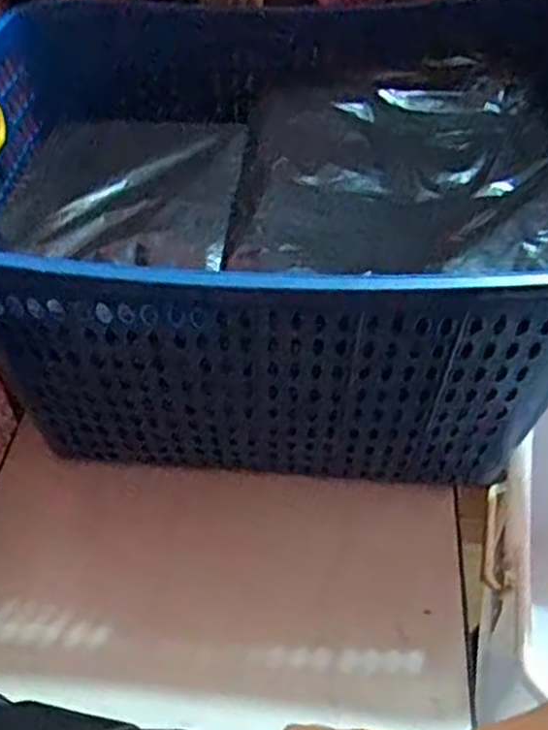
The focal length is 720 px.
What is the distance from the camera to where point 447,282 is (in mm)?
443

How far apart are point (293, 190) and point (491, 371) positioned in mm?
202

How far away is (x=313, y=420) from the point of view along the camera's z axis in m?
0.592

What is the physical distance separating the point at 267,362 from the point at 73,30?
0.389 m

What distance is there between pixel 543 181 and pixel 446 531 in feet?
1.050

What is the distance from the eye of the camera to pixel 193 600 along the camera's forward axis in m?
0.743

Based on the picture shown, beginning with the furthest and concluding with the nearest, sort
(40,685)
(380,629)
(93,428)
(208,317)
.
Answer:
(380,629) → (93,428) → (40,685) → (208,317)

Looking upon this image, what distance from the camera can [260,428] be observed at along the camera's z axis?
607 millimetres

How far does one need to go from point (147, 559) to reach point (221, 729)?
245 mm

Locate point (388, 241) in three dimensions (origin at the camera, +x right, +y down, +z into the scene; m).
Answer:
(0.083, -0.090, 0.544)

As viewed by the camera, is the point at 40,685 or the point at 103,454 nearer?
the point at 40,685

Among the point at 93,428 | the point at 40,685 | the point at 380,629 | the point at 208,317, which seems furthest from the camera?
the point at 380,629

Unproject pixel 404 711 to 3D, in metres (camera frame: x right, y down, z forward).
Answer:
(0.099, 0.266, 0.549)

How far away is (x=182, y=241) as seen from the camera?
0.543 metres

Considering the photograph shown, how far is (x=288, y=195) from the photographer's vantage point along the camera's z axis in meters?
0.560

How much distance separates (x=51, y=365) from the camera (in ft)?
1.821

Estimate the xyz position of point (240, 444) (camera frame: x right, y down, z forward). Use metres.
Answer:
(-0.031, 0.070, 0.630)

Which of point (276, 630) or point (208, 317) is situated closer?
point (208, 317)

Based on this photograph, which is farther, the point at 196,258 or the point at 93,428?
the point at 93,428

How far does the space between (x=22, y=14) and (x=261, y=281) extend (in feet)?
1.320

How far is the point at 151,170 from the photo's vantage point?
2.022 ft

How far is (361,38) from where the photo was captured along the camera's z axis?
0.717 metres

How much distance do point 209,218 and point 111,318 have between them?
115 mm
